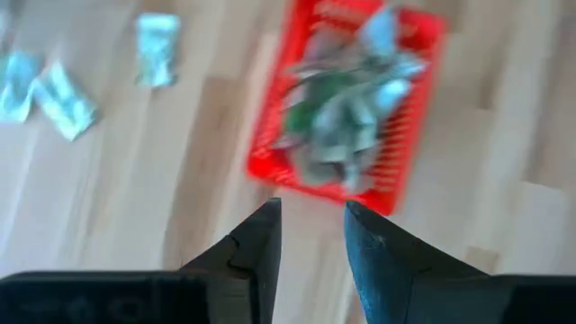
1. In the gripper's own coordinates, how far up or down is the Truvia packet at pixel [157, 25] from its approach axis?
Up by 8.5 cm
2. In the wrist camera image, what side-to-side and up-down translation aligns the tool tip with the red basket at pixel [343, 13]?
Right by 3.4 cm, then up by 9.1 cm
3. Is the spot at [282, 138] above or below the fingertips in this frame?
Above
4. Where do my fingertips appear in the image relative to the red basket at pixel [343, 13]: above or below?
Below
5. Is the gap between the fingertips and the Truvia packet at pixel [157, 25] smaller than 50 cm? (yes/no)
Yes
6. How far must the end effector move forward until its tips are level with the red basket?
17.7 cm
